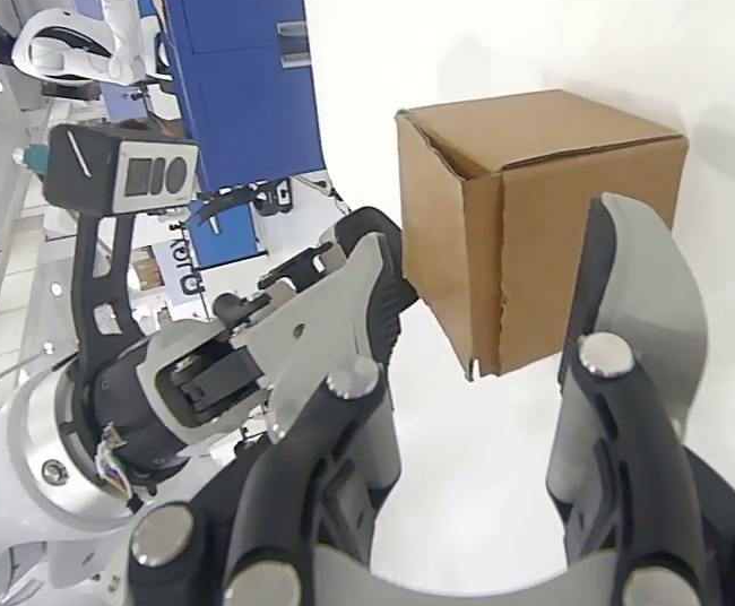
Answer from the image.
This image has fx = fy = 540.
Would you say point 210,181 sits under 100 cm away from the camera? No
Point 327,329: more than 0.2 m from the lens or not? No
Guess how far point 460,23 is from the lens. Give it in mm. 289 mm
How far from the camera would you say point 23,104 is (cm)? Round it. 578 cm
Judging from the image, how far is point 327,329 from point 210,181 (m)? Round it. 1.25 m
